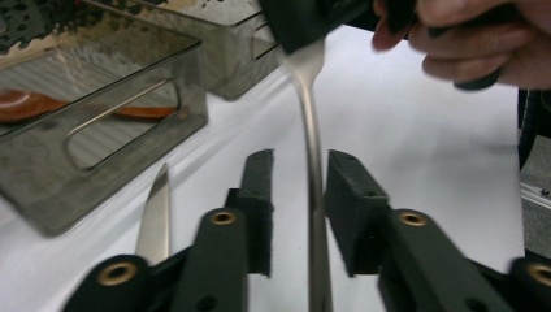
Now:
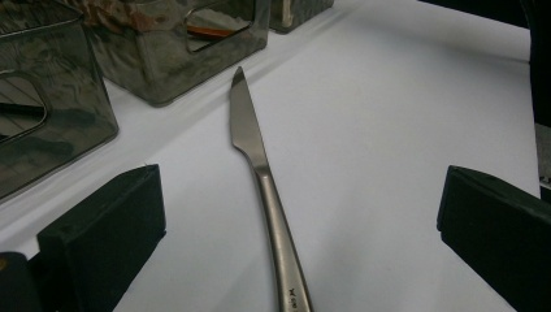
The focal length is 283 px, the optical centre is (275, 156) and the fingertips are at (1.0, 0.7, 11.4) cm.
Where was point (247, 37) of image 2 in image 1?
[183, 114]
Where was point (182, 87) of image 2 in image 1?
[86, 205]
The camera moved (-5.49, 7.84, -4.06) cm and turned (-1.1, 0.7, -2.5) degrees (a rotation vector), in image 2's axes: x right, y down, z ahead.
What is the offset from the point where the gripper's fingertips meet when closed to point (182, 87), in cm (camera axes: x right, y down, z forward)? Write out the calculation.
Same point in image 1: (86, 205)
Lens distortion: small
Corrected for the turn = (86, 205) rotated by (1.1, -0.7, 2.5) degrees = (80, 191)
Shift in y = 191 − 87 = 104 px
Pixels from centre = 191 − 156 = 35 px
Depth = (focal length × move down − pixels from centre × move ahead) / shift = (283 × 7.84 − 35 × (-4.06)) / 104 = (2218.72 − (-142.1)) / 104 = 2360.82 / 104 = 22.7 cm
Right of the camera = (x − centre x) × depth / focal length = (182 − 275) × 22.7 / 283 = -7.5 cm
Down from the camera = (y − centre y) × depth / focal length = (87 − 156) × 22.7 / 283 = -5.5 cm
From the fingertips = (right, down, depth) − fingertips = (-7.5, -5.5, 22.7) − (1.0, 0.7, 11.4) = (-8.5, -6.2, 11.3) cm
Between the fingers? no
